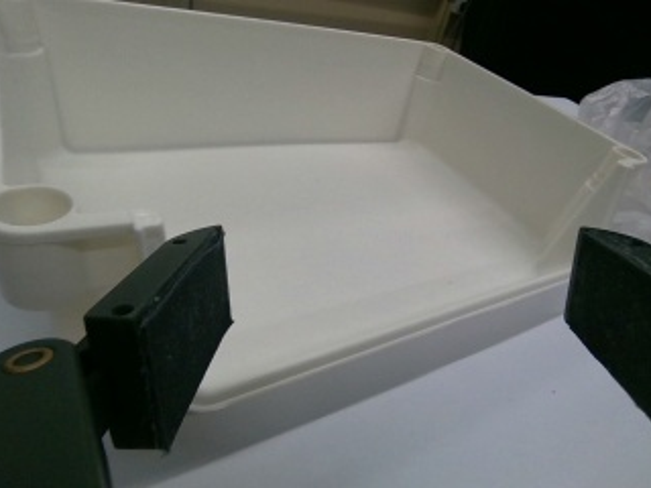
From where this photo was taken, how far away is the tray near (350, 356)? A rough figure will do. Roughly 16 cm from the viewpoint.
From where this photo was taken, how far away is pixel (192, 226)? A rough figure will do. Roughly 24 cm from the viewpoint.
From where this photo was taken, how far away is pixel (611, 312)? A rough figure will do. Roughly 8 cm from the viewpoint.
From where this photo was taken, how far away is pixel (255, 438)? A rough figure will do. Roughly 16 cm from the viewpoint.
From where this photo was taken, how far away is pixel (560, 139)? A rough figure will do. Roughly 27 cm from the viewpoint.
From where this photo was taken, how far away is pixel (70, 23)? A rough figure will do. Roughly 23 cm from the viewpoint.
